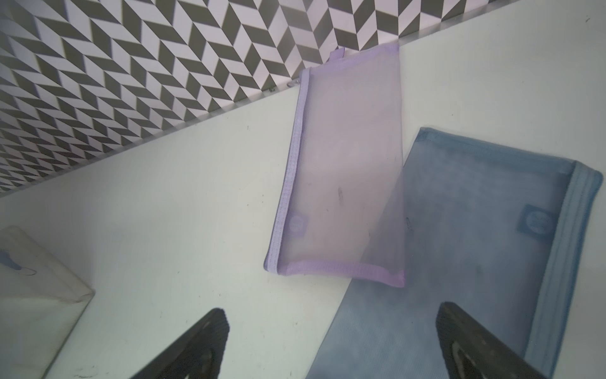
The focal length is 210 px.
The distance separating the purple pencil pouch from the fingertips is 13.6 cm.
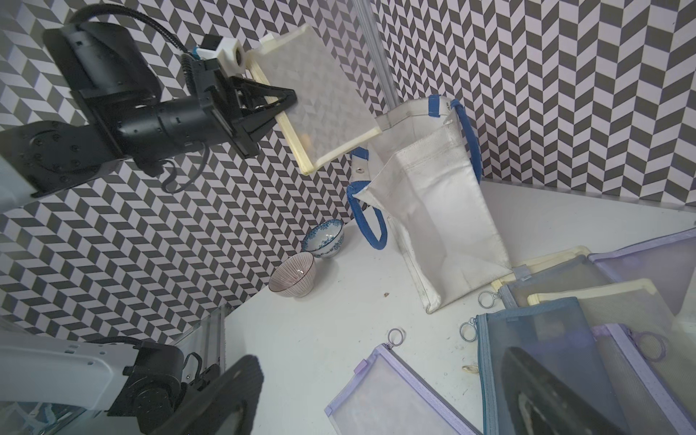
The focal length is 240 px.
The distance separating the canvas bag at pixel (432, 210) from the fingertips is 25.6 cm.
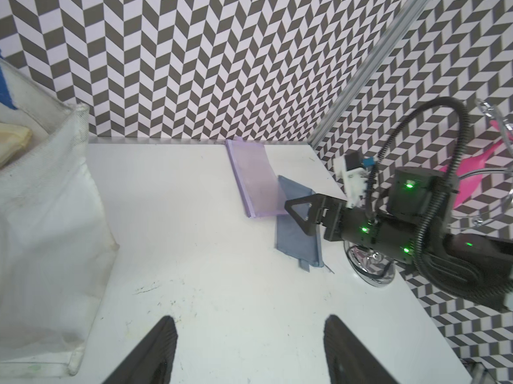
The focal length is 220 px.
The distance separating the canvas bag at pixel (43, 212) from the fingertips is 14.4 cm.
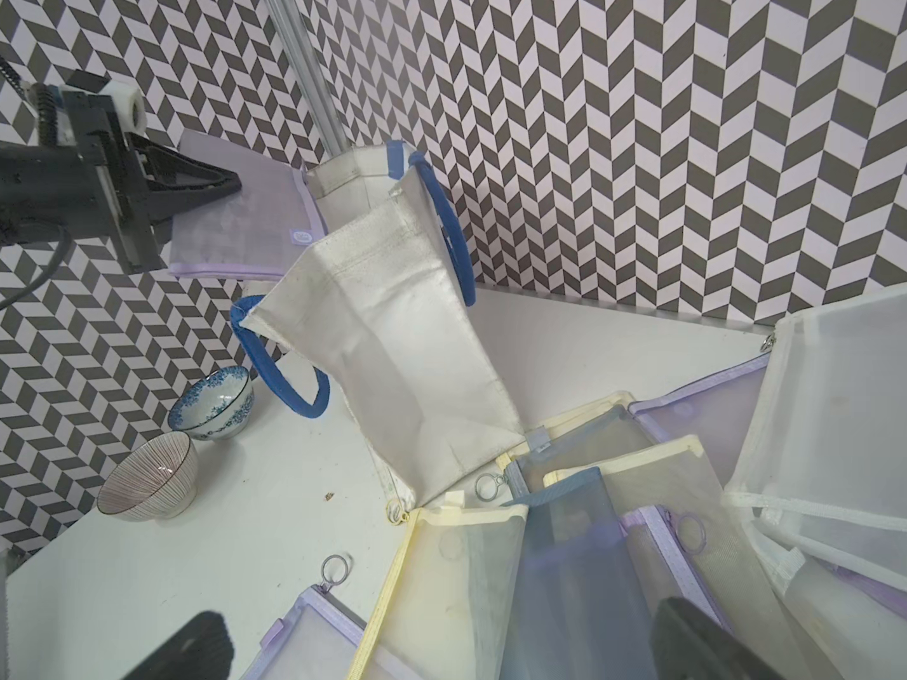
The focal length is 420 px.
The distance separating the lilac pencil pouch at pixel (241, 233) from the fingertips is 32.9 cm.
